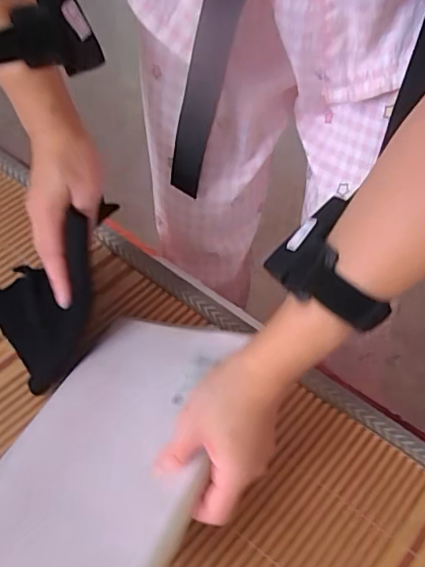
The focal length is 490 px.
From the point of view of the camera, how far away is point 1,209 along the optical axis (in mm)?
631

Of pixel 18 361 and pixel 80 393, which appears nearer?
pixel 80 393

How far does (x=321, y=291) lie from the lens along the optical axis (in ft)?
0.944

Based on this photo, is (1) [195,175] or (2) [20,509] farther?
(1) [195,175]

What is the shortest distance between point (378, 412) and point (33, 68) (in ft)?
1.324

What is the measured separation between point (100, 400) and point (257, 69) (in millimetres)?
328

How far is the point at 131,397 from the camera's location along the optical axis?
40.8 centimetres

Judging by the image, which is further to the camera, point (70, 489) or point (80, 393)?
point (80, 393)

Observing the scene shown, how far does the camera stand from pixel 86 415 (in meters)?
0.410

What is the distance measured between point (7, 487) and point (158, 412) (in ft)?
0.435

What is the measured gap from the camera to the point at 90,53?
459 mm

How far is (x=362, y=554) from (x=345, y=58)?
0.408 meters

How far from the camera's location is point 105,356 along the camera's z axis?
1.468ft

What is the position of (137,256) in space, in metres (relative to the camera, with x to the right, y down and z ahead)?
(-0.083, -0.023, 0.568)

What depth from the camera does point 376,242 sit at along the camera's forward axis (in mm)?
274

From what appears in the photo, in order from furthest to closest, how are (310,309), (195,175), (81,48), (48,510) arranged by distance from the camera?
(195,175) > (81,48) > (48,510) > (310,309)

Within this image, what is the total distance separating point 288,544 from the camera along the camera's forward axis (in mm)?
366

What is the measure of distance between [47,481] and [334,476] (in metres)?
0.245

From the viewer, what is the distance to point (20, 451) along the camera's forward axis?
0.395 metres

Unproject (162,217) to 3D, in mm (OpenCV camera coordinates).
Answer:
(-58, -69, 607)

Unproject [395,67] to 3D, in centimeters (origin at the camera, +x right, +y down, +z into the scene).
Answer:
(14.9, -16.6, 43.4)

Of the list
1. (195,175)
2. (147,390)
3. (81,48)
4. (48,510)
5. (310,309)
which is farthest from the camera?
(195,175)

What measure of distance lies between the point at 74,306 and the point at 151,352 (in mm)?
77
